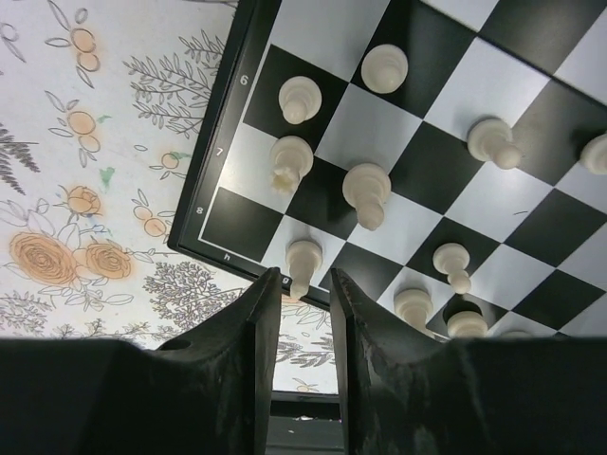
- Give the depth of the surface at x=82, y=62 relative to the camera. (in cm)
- about 16 centimetres
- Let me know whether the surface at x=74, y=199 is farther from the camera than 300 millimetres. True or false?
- false
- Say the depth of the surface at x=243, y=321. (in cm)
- about 9 centimetres
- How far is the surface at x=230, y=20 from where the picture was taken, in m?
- about 0.14 metres
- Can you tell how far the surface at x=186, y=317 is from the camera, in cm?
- about 24 centimetres
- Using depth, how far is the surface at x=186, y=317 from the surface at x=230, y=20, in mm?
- about 172 millimetres
